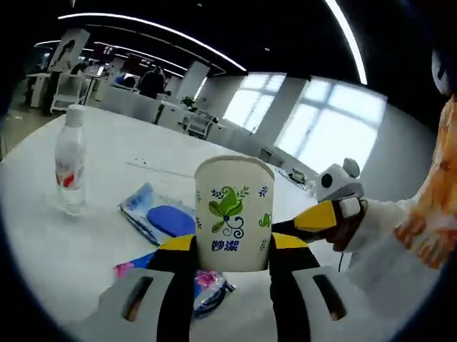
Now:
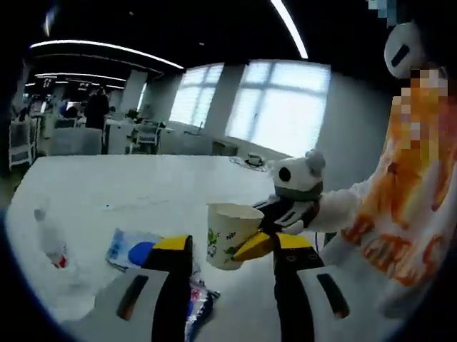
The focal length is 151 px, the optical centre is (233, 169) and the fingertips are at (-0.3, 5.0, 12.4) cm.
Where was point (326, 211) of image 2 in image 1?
[372, 216]
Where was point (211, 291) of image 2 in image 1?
[227, 283]
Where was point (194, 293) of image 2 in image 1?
[210, 277]
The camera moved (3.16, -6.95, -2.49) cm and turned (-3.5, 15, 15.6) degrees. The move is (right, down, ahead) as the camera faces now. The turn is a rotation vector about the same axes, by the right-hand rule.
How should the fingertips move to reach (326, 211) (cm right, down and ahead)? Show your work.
Match in image 1: (372, 216)
Lens distortion: too large to triangulate
Estimated depth ≈ 21.1 cm
Right of the camera ≈ 15.6 cm
Down from the camera ≈ 6.9 cm
From the fingertips = (right, down, depth) - fingertips = (15.6, 6.9, 21.1) - (-0.3, 5.0, 12.4) = (15.9, 1.9, 8.7) cm
Between the fingers? no
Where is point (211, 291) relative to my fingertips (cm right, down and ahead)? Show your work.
Match in image 1: (227, 283)
Lens distortion: too large to triangulate
Estimated depth ≈ 22.1 cm
Right of the camera ≈ -4.3 cm
Down from the camera ≈ 23.8 cm
From the fingertips = (right, down, depth) - fingertips = (-4.3, 23.8, 22.1) - (-0.3, 5.0, 12.4) = (-4.0, 18.8, 9.7) cm
Between the fingers? no
